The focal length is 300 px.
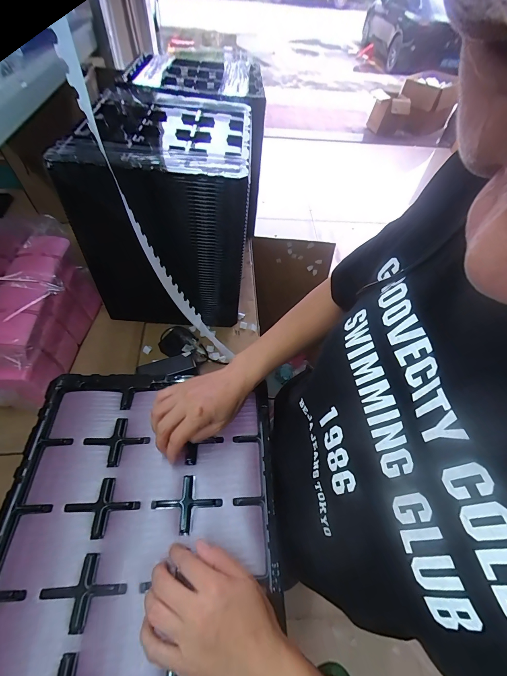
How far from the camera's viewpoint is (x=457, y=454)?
0.585ft

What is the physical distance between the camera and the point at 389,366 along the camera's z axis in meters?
0.23

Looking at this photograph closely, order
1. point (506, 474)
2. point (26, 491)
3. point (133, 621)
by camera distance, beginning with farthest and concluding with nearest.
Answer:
point (26, 491) > point (133, 621) > point (506, 474)

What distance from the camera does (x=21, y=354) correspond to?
0.53 metres

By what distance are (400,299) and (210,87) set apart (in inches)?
31.90

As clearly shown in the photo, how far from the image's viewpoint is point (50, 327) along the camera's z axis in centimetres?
62.4

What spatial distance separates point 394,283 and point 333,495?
0.19m

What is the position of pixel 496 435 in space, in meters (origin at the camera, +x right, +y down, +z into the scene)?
(0.136, 0.055, 0.167)

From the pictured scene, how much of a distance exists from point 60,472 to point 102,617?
6.64 inches

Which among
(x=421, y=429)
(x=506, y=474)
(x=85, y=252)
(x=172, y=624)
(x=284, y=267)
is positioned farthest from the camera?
(x=284, y=267)

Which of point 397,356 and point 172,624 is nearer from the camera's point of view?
point 397,356

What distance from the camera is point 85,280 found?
74.4cm

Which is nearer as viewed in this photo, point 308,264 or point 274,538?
point 274,538

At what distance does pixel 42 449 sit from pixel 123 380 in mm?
135

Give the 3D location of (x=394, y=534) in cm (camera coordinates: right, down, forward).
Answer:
(9.3, 12.9, 19.6)

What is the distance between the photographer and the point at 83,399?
1.495ft

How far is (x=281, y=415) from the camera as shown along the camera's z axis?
0.56 meters

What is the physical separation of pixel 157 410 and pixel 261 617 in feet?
0.78

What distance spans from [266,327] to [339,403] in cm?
99.8

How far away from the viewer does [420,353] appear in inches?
8.71

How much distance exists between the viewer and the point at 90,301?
0.75m

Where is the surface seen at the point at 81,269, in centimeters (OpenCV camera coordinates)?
(-42.0, -16.6, 72.9)
